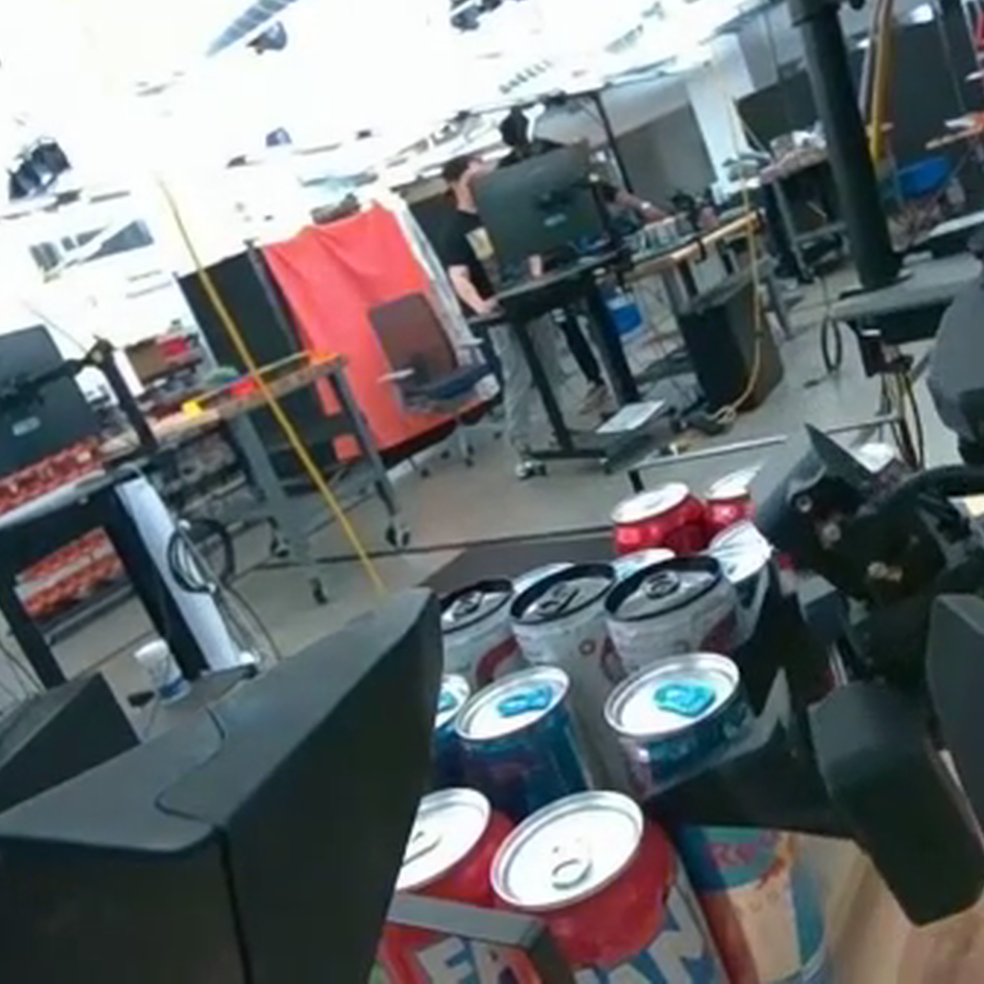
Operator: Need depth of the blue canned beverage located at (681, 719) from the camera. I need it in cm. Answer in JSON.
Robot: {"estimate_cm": 34.0}
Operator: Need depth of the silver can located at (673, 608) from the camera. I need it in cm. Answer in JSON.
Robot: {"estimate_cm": 39.0}
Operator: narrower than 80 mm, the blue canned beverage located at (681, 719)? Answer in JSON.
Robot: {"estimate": true}
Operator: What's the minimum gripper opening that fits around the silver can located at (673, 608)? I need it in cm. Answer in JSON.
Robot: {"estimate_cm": 5.4}
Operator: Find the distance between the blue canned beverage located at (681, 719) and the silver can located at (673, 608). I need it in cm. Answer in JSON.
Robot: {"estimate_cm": 5.9}
